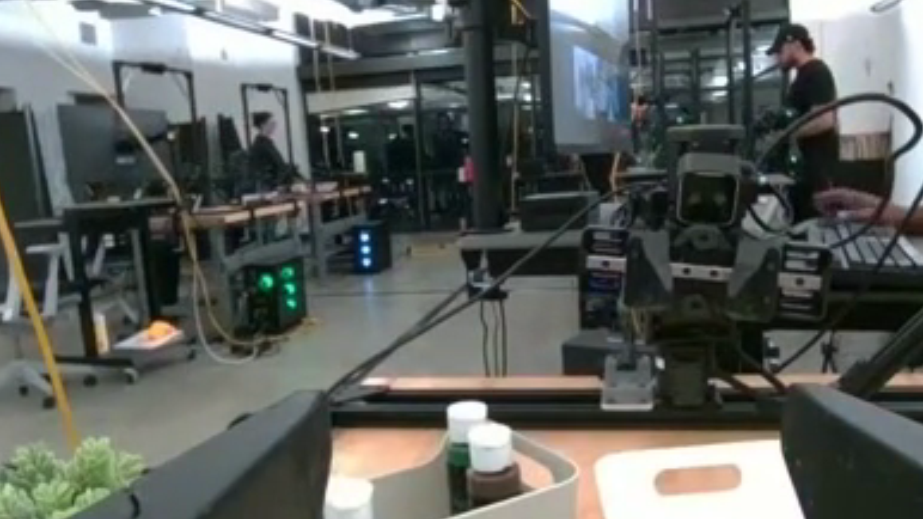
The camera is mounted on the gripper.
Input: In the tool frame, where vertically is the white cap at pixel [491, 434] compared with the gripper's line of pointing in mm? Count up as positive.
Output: -200
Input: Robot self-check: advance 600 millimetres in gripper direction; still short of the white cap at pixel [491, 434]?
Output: no
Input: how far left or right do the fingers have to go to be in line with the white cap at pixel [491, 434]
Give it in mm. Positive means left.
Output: +4
